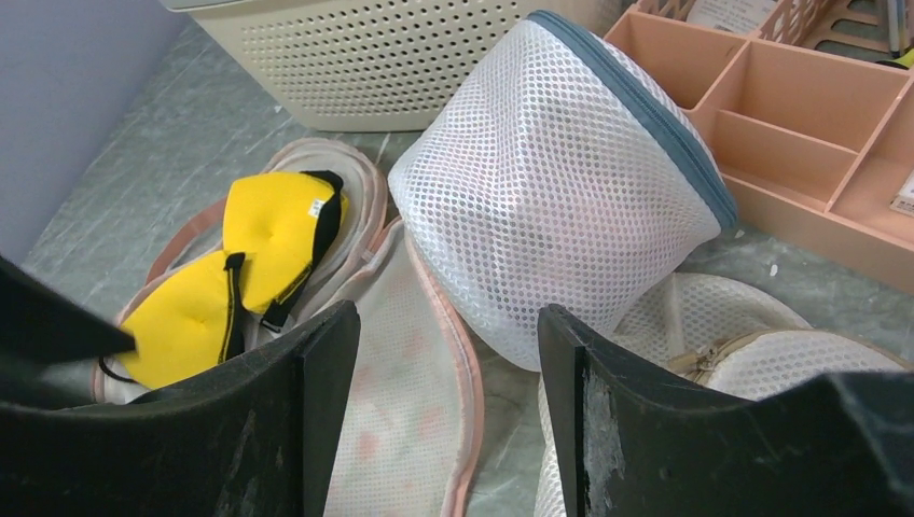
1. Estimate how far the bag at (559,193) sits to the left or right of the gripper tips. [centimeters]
4.9 centimeters to the right
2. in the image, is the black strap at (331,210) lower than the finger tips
No
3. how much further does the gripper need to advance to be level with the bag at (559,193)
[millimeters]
Approximately 80 millimeters
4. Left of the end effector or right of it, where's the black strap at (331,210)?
Left
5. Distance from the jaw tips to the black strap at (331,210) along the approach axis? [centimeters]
Approximately 19.9 centimeters
